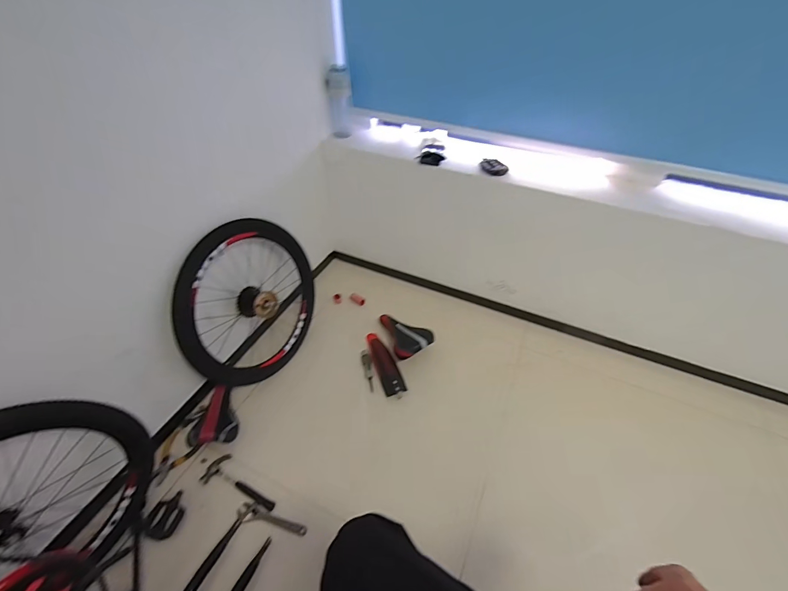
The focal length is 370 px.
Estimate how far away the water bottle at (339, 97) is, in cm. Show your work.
Opposite edges: (334, 64), (345, 138)
Physical size parallel to the image plane: about 27.8 cm
Apparent size = sqrt((345 - 334)^2 + (138 - 64)^2) = 75 px
Depth = focal length * physical size / apparent size = 370 * 27.8 / 75 = 137.1 cm
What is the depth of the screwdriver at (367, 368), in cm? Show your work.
Opposite edges: (364, 349), (372, 391)
Physical size parallel to the image plane: about 15.4 cm
Apparent size = sqrt((372 - 364)^2 + (391 - 349)^2) = 43 px
Depth = focal length * physical size / apparent size = 370 * 15.4 / 43 = 132.5 cm
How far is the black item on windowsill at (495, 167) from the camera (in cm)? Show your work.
Opposite edges: (481, 160), (506, 174)
Physical size parallel to the image plane: about 9.6 cm
Apparent size = sqrt((506 - 481)^2 + (174 - 160)^2) = 29 px
Depth = focal length * physical size / apparent size = 370 * 9.6 / 29 = 122.5 cm
